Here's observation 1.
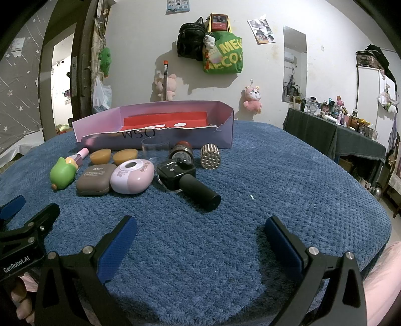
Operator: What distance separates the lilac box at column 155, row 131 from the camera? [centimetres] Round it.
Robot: Roughly 23 cm
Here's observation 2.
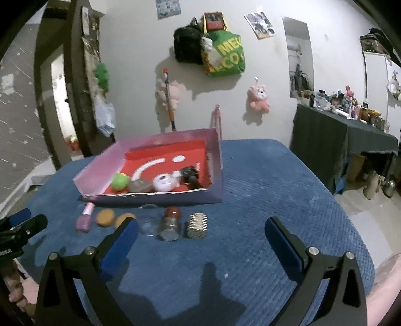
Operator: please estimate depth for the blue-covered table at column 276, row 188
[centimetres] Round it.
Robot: Roughly 27 cm
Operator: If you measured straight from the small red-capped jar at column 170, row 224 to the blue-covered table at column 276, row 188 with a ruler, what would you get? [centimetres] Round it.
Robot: Roughly 21 cm
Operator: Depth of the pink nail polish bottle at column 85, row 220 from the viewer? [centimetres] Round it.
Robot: Roughly 22 cm
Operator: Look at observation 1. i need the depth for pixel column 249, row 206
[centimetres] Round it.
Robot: Roughly 13 cm
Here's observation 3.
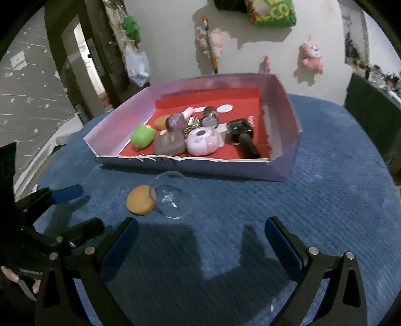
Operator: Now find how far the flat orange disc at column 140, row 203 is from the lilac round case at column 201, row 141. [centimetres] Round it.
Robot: Roughly 11 cm
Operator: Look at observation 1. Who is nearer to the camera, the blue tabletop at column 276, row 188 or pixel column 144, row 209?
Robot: Pixel column 144, row 209
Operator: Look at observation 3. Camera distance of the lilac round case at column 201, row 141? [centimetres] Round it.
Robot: Roughly 20 cm
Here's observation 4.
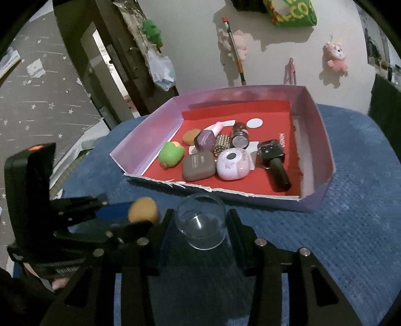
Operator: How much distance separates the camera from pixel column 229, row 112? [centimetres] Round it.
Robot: Roughly 31 cm
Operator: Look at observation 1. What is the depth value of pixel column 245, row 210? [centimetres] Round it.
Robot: Roughly 13 cm
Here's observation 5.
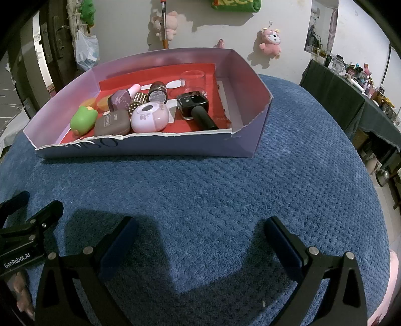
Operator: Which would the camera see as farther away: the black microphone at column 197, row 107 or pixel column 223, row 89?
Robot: Pixel column 223, row 89
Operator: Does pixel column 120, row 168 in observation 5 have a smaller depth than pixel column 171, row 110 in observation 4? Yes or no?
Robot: Yes
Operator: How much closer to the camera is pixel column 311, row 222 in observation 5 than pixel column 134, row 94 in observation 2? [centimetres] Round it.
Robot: 107 cm
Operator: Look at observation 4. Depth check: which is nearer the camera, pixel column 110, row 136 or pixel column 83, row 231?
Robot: Pixel column 83, row 231
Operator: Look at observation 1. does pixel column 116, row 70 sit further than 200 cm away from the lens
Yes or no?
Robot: No
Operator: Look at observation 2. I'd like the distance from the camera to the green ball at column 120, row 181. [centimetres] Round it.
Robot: Roughly 30 cm
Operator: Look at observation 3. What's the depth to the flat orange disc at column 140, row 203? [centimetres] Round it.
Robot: Roughly 16 cm
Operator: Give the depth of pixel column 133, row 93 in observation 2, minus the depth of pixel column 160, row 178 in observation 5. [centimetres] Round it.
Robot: 104 cm
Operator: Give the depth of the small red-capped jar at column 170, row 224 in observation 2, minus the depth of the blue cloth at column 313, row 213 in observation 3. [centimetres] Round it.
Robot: 8 cm
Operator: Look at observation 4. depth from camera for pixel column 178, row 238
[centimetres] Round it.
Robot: Roughly 17 cm
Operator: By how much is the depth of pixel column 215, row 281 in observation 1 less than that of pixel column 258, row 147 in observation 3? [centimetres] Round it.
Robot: 12 cm
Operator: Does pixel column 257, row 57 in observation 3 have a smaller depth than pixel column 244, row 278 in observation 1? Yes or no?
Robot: No
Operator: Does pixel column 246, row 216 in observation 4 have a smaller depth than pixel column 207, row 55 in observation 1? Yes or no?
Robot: Yes
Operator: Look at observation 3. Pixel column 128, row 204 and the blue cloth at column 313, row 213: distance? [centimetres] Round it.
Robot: Roughly 20 cm
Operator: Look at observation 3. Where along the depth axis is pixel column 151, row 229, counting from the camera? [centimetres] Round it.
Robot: Roughly 15 cm
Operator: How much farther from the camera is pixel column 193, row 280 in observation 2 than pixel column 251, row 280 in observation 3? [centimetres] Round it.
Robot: 5 cm
